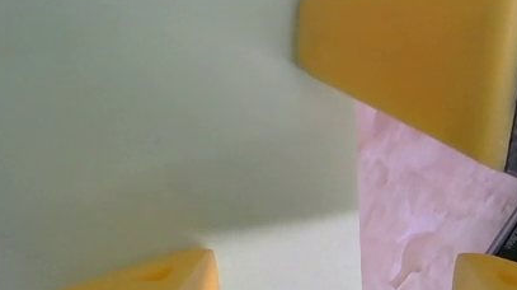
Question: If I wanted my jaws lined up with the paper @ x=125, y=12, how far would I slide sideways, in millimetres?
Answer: left 34 millimetres

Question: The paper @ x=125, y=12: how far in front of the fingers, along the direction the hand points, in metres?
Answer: ~0.007 metres

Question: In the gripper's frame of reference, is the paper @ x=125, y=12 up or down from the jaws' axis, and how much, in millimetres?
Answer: up 49 millimetres

